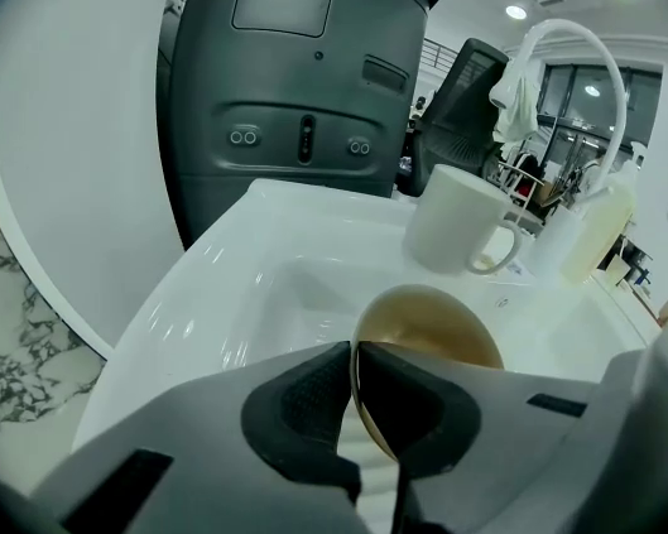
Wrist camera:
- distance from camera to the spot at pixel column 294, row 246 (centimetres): 17.6
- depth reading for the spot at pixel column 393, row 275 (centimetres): 18.0
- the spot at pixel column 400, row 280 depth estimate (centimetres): 17.8
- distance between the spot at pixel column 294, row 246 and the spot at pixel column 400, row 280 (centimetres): 10.6
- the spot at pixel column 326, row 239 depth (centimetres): 19.3
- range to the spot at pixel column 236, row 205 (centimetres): 19.3
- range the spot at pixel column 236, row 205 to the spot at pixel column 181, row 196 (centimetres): 28.0
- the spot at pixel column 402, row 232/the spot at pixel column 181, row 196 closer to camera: spot at pixel column 402, row 232
